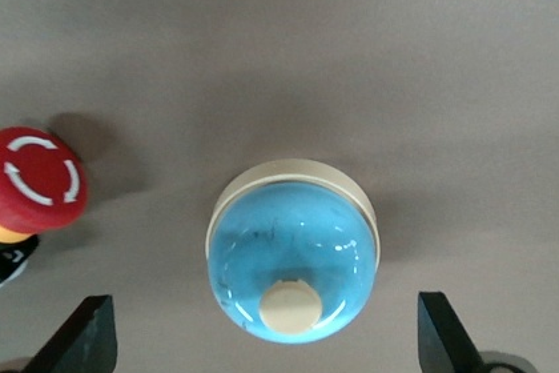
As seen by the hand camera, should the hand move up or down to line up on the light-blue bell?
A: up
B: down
A
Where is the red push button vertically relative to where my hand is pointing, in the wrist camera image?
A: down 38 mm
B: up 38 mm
B
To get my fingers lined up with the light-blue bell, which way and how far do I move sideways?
Right 8 mm
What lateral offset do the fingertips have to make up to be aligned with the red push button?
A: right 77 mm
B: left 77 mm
B
